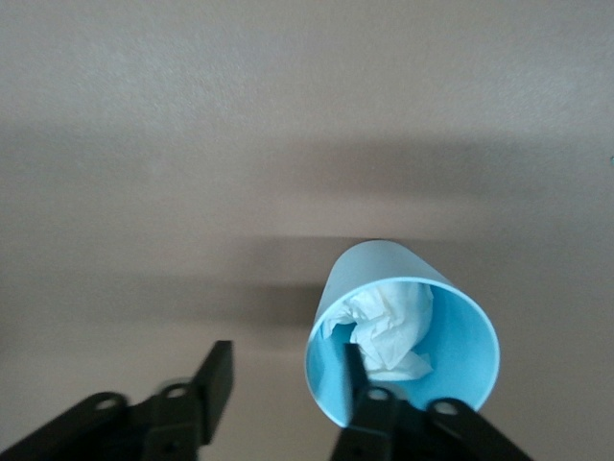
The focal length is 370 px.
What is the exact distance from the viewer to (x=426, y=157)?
205 mm

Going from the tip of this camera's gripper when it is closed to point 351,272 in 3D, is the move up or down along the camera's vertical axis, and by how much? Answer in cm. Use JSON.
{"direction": "up", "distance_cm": 4.6}

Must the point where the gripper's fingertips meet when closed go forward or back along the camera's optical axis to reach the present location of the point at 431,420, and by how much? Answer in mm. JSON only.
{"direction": "back", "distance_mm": 58}

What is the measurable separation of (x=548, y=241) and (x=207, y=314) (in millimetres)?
210

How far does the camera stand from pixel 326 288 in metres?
0.19

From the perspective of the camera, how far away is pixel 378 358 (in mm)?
180

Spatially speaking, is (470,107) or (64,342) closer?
(470,107)

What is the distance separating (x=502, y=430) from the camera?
0.25 meters

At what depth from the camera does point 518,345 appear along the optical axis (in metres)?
0.24

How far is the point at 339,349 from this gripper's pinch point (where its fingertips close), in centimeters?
3.6

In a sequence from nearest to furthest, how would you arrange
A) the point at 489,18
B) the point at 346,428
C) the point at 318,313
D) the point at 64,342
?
the point at 346,428, the point at 318,313, the point at 489,18, the point at 64,342

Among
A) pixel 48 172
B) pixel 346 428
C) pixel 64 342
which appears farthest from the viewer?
pixel 64 342

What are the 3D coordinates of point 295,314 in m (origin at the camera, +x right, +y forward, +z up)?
(-0.009, 0.232, -0.050)

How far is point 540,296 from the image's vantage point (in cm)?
22.6

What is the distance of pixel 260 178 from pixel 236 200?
19 mm

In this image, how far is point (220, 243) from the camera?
0.721 feet

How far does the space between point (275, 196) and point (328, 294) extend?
73mm

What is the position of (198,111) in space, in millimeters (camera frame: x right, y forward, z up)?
(-60, 200, 66)

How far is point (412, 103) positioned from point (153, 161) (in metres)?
0.15

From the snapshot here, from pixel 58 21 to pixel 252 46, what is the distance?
0.10m

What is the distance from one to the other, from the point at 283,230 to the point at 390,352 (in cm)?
8.9

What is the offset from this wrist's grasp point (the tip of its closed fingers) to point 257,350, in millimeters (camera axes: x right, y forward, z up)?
(-23, 74, -12)

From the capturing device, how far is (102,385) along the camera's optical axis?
0.25 meters

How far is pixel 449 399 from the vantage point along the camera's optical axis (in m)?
0.11

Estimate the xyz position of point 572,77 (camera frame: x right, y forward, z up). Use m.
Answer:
(0.137, 0.193, 0.082)

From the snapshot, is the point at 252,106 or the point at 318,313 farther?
the point at 252,106
